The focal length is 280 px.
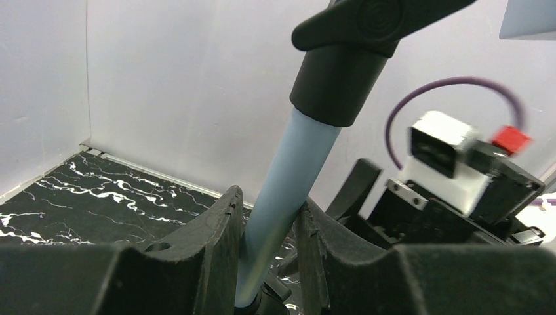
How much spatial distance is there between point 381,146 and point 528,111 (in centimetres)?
27.6

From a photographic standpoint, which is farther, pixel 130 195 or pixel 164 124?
pixel 164 124

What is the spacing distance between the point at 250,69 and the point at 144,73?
0.734 feet

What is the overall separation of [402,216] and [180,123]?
51.9cm

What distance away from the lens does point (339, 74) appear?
88 millimetres

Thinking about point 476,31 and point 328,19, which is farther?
point 476,31

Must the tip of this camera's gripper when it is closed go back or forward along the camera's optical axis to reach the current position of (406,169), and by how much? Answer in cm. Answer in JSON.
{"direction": "forward", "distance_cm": 9.9}

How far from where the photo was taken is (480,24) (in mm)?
480

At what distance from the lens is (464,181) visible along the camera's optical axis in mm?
215

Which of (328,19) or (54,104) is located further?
(54,104)

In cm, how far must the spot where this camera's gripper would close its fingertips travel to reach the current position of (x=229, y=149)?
51.6

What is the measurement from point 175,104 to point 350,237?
592 mm

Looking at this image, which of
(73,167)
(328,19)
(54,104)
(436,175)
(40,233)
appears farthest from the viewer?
(73,167)

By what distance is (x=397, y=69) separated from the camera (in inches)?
21.13

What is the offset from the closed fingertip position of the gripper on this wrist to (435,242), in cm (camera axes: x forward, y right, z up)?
(6.7, 12.8, -4.6)

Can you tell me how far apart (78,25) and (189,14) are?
0.715 feet

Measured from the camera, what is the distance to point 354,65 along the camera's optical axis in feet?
0.283

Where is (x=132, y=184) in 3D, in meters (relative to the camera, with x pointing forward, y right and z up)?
(0.599, -0.299, -0.052)

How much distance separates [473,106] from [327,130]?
0.596 meters

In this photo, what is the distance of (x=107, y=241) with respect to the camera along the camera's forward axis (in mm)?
471

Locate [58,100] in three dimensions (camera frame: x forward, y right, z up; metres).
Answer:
(0.543, -0.417, 0.115)

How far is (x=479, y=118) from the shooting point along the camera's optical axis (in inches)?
22.13

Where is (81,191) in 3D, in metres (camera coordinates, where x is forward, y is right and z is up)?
(0.538, -0.367, -0.059)

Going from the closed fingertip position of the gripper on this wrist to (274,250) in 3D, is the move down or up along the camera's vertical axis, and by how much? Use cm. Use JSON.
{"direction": "down", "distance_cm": 2.3}

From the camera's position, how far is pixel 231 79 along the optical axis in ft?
1.882

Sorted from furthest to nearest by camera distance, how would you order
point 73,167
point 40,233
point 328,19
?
1. point 73,167
2. point 40,233
3. point 328,19

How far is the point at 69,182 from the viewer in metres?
0.545
